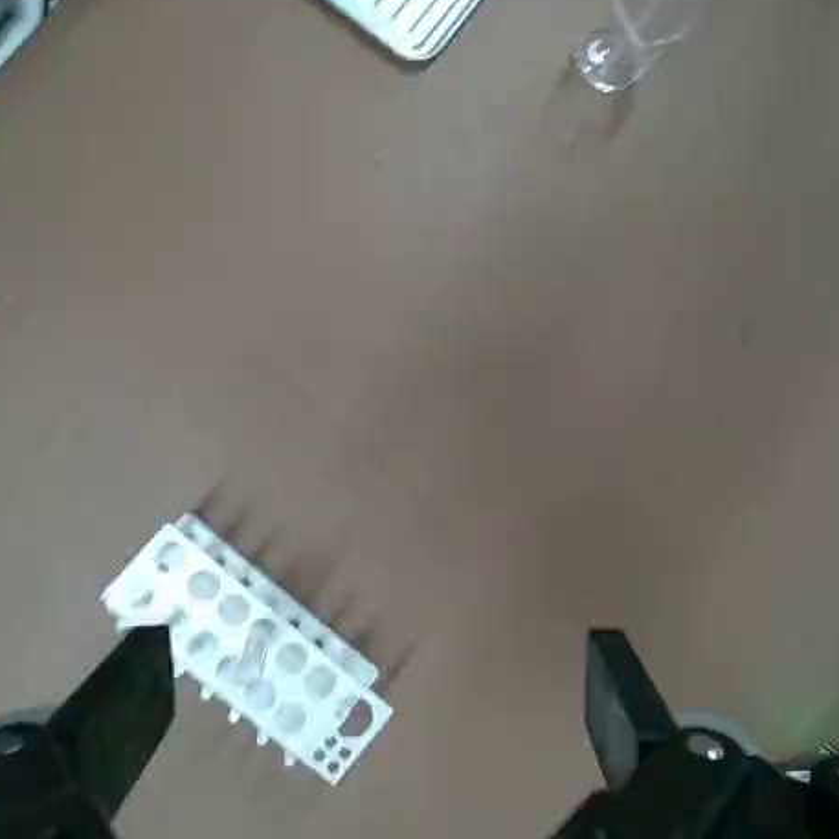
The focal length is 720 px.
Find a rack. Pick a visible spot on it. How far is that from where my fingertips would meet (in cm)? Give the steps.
Where the fingertips would meet: at (384, 639), depth ≈ 15.6 cm
Rack: at (256, 652), depth ≈ 52.6 cm
Forward = object depth − fingertip depth = 52.6 − 15.6 = 37.0 cm
Right of the fingertips ≈ -11.4 cm
Down from the fingertips ≈ 13.0 cm
Total distance = √(forward² + right² + down²) = √(37.0² + (-11.4)² + 13.0²) = 40.8 cm
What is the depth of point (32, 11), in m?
0.611
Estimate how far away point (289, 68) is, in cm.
64.9
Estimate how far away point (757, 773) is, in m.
0.096
